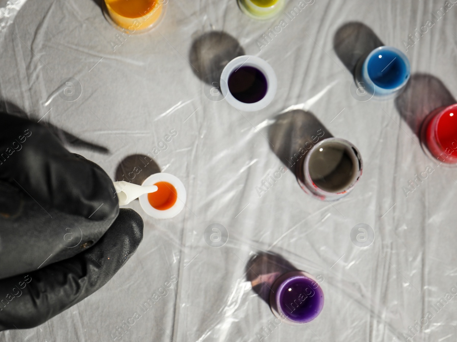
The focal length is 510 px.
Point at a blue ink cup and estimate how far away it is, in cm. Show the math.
Position in the image: (384, 72)
Opposite edges: (368, 92), (401, 51)
Size in pixels = √((401 − 368)² + (92 − 51)²) = 53 px
Actual size ≈ 1.4 cm
Depth = focal length × actual size / size in pixels = 510 × 1.4 / 53 = 13.5 cm
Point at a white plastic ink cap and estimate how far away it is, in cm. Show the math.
Position in the image: (251, 89)
Opposite edges: (226, 64), (270, 102)
Size in pixels = √((270 − 226)² + (102 − 64)²) = 58 px
Actual size ≈ 1.5 cm
Depth = focal length × actual size / size in pixels = 510 × 1.5 / 58 = 13.2 cm
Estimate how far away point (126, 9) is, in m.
0.134
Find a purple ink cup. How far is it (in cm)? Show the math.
Position in the image: (296, 298)
Opposite edges: (271, 290), (323, 306)
Size in pixels = √((323 − 271)² + (306 − 290)²) = 54 px
Actual size ≈ 1.4 cm
Depth = focal length × actual size / size in pixels = 510 × 1.4 / 54 = 13.2 cm
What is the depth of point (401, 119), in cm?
13.8
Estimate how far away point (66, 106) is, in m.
0.133
